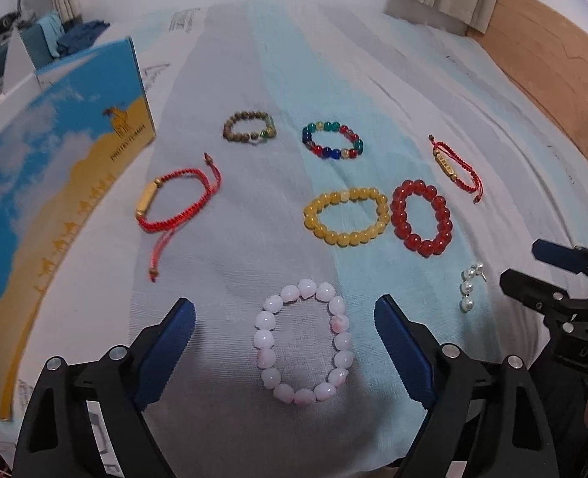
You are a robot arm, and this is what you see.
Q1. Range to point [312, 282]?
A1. About 6.6 in.

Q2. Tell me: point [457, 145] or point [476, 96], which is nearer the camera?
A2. Point [457, 145].

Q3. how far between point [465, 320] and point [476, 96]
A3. About 25.9 in.

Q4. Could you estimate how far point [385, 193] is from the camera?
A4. About 8.9 in.

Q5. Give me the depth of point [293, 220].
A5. About 7.7 in.

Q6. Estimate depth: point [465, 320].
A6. About 6.6 in.

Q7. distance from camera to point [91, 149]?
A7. About 6.0 in.

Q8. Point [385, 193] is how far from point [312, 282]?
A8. About 4.6 in.

